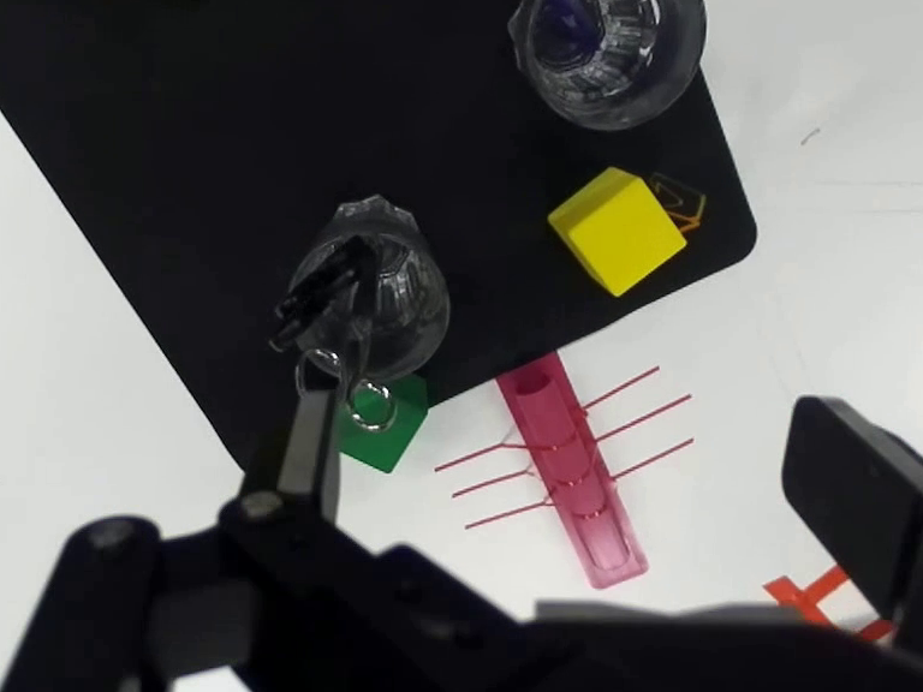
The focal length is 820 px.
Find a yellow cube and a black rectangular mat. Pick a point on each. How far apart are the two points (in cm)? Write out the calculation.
Yellow cube: at (623, 238), depth ~ 45.8 cm
Black rectangular mat: at (267, 117), depth ~ 48.0 cm
Difference in the image plane ~ 21.4 cm
Depth difference = 48.0 - 45.8 = 2.2 cm
Straight-line distance = sqrt(difference in the image plane**2 + depth difference**2) = sqrt(21.4**2 + 2.2**2) = 21.5 cm
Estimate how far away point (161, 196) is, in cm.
49.6
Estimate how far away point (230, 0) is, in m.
0.457
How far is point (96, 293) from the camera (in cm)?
51.8
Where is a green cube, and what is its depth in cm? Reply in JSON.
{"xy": [393, 443], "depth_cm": 49.7}
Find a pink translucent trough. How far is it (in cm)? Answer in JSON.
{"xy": [572, 490], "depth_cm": 54.9}
